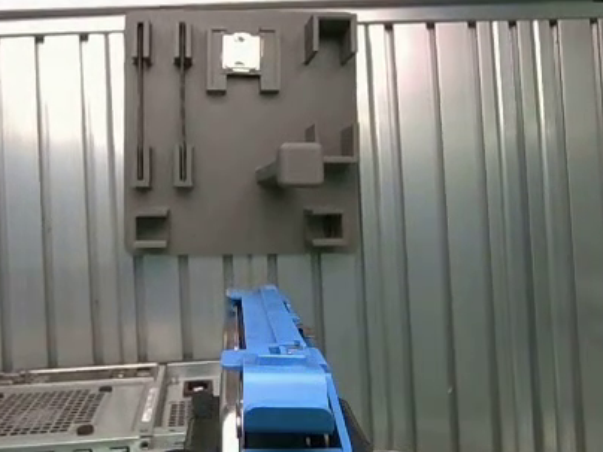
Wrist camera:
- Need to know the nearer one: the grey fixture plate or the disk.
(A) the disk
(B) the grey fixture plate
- (A) the disk
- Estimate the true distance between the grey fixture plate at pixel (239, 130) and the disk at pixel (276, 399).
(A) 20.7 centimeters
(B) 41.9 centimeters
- (B) 41.9 centimeters
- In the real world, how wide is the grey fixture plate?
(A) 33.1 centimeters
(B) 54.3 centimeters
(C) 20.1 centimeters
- (C) 20.1 centimeters
